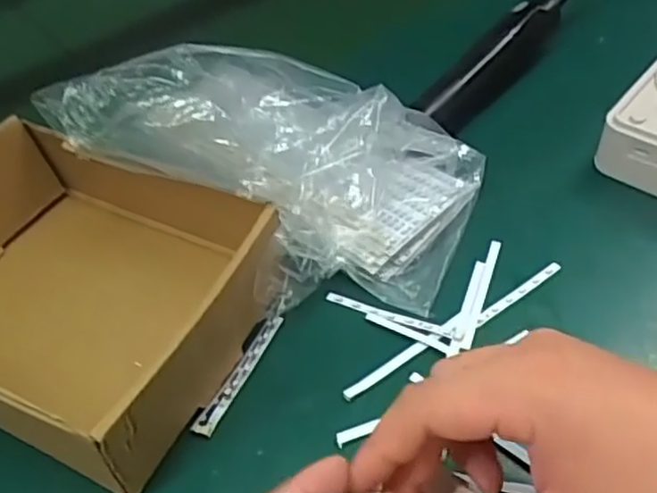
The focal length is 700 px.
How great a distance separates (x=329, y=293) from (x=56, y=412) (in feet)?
0.578

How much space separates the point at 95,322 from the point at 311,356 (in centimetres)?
14.3

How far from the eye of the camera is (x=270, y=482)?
372 millimetres

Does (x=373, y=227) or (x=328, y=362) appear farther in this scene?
(x=373, y=227)

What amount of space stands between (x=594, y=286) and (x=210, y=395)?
0.249 m

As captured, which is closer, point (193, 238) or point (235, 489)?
point (235, 489)

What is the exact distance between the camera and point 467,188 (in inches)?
19.19

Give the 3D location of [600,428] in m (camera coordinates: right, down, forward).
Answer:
(0.094, 0.063, 0.243)

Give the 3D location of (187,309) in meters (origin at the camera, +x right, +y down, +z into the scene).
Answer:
(-0.090, 0.040, 0.448)

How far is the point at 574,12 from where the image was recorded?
0.627 meters

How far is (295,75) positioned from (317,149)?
0.078 meters

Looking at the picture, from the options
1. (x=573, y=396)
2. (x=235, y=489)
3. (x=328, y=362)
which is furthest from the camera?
(x=328, y=362)

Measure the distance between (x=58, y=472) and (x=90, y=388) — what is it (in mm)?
52

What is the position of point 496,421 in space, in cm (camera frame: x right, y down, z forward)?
(6.1, 6.4, 25.6)

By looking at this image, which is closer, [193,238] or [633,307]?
[633,307]

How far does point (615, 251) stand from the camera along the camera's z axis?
46.8 cm

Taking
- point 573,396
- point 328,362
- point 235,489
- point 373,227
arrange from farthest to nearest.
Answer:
point 373,227 → point 328,362 → point 235,489 → point 573,396

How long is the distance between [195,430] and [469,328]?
170 millimetres

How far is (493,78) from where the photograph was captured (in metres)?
0.570

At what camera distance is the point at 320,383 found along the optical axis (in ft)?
1.334

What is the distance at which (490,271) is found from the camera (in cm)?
45.3

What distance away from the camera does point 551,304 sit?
432 mm

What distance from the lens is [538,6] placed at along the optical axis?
580 mm
